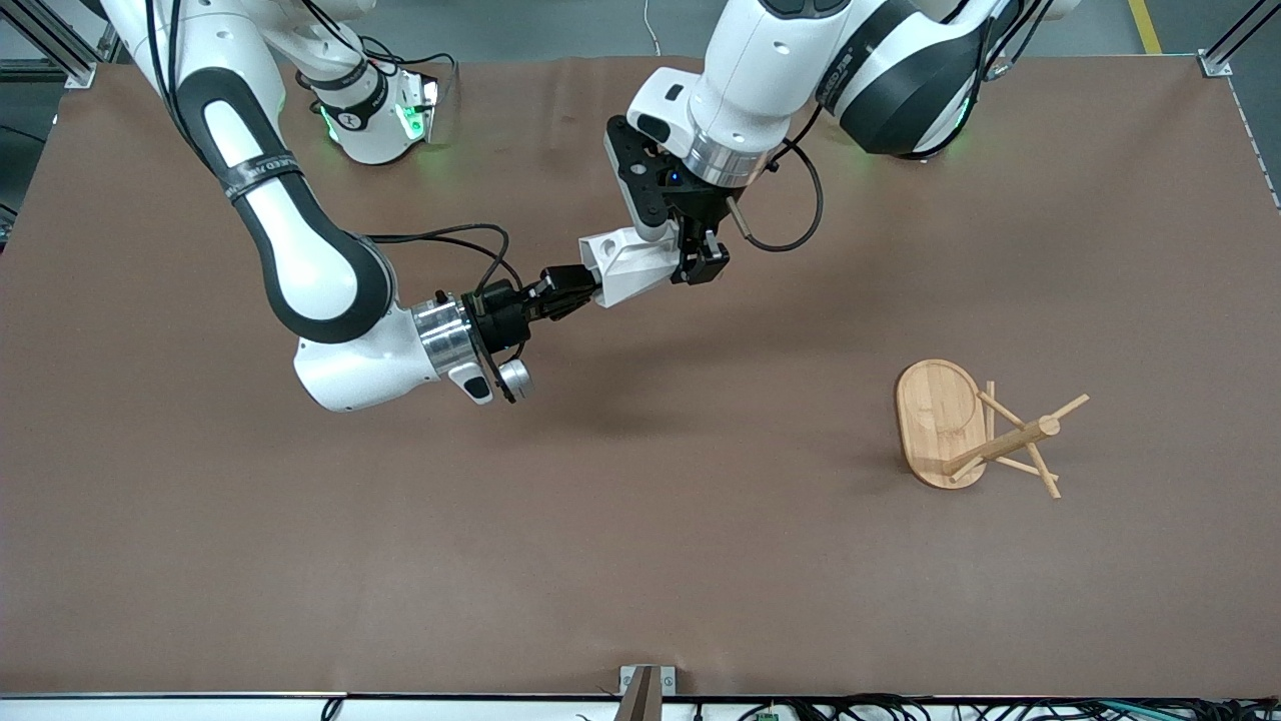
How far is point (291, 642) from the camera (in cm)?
99.6
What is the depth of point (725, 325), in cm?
116.3
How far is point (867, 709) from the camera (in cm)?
95.4
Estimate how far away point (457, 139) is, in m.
1.324
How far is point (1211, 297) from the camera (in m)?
1.171
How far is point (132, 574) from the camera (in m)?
1.033
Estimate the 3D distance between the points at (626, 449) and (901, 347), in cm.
51.1
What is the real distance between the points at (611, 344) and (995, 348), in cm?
67.1
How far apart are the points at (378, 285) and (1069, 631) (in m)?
1.069
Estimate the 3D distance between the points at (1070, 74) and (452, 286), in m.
1.327
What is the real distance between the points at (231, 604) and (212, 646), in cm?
6.2
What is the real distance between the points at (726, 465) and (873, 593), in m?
0.294
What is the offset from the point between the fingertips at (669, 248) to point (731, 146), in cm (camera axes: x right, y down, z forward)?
4.1, -4.5, -22.4
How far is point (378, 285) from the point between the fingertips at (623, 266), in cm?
28.1
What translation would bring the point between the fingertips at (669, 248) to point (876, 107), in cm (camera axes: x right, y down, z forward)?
14.9, -6.5, -25.2
